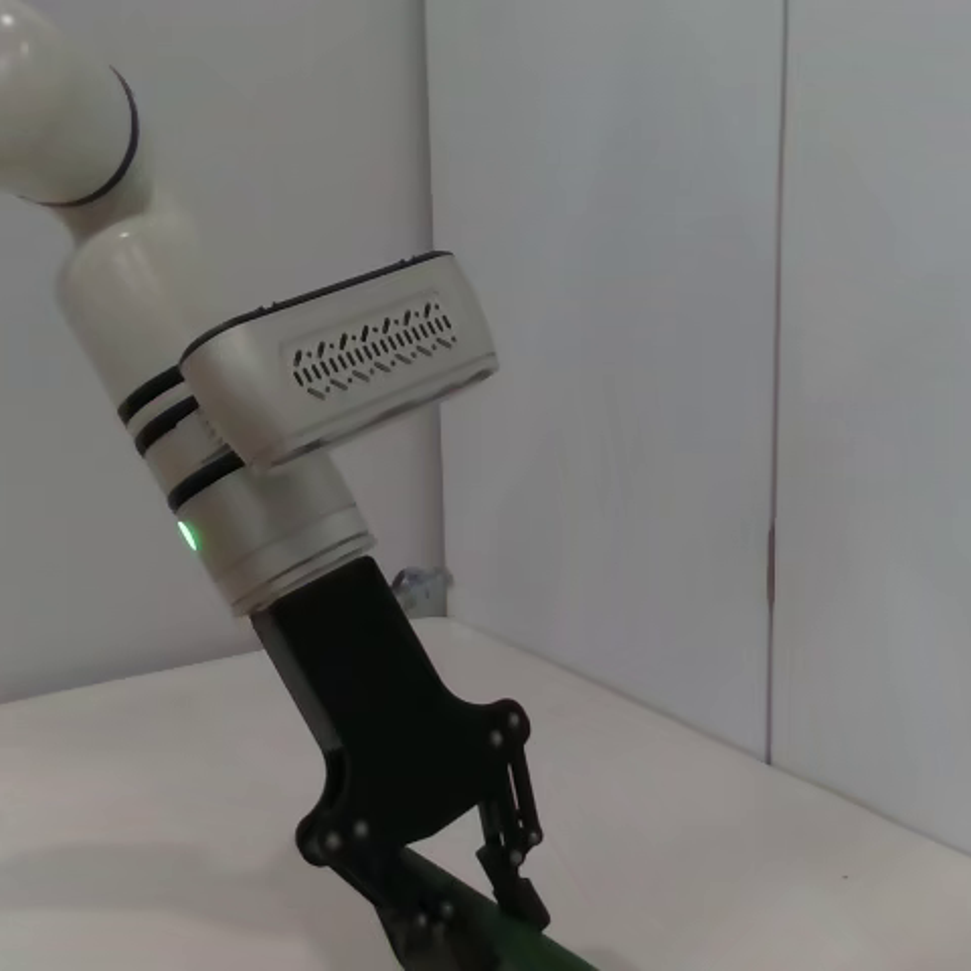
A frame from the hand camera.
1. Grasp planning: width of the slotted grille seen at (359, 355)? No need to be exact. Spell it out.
Two centimetres.
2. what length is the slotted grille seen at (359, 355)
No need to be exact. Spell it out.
Six centimetres.
